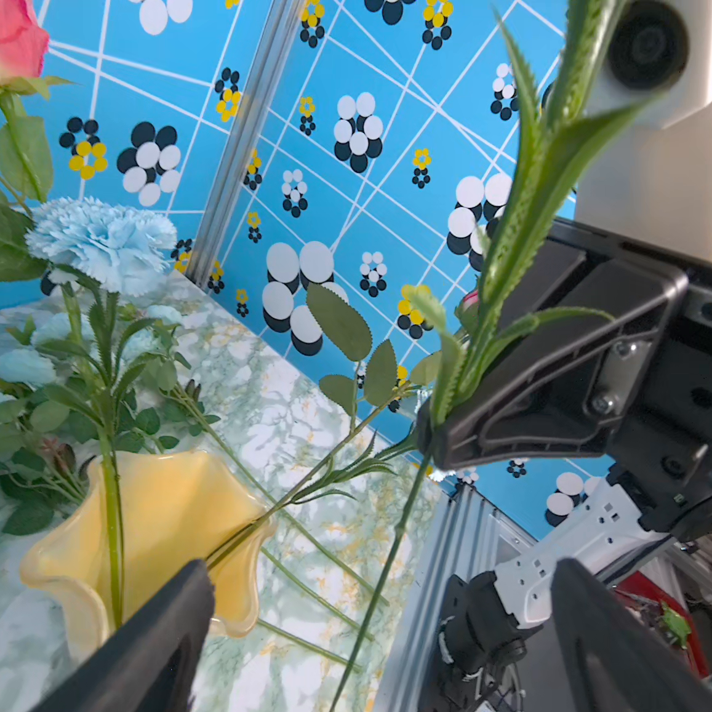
Input: Of right or left, which half of the picture lacks the yellow vase at <160, 512>?
Output: Right
Input: After mirroring the image left-to-right, on which side of the gripper, right or left, would the yellow vase at <160, 512> sit?
Output: Right
